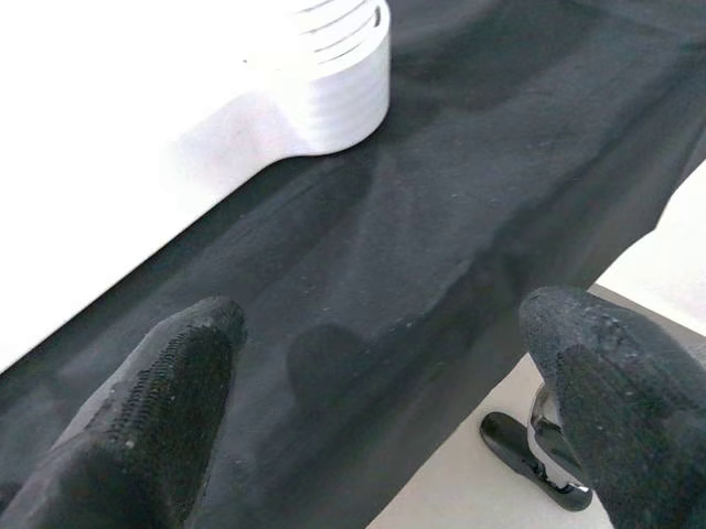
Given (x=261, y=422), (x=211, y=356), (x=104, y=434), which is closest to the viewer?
(x=104, y=434)

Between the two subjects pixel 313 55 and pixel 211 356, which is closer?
pixel 211 356

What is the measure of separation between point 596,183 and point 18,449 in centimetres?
26.2

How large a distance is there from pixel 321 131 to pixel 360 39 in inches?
1.68

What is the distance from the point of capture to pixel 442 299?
184mm

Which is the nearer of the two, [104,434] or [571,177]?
[104,434]

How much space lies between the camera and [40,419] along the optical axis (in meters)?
0.17

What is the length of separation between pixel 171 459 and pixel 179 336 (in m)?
0.02

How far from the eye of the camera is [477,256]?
0.19 metres

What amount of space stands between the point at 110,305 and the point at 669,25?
0.32 m

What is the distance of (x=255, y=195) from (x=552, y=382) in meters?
0.16

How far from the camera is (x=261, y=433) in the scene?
16.1 cm

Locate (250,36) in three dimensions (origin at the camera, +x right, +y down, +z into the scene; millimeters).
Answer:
(-38, -81, 159)

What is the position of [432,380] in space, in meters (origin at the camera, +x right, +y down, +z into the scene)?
(0.030, 0.046, 0.180)

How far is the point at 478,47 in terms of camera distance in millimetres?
254

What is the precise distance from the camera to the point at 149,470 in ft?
0.20

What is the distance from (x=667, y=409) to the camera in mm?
61

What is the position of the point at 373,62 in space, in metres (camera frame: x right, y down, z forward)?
(0.007, -0.085, 0.188)

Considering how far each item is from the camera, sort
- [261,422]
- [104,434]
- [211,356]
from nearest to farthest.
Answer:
[104,434]
[211,356]
[261,422]

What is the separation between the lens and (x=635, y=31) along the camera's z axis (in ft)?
0.82

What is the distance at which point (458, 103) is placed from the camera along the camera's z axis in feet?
0.77

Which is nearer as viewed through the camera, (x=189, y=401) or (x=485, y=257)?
(x=189, y=401)

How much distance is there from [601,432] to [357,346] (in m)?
0.11
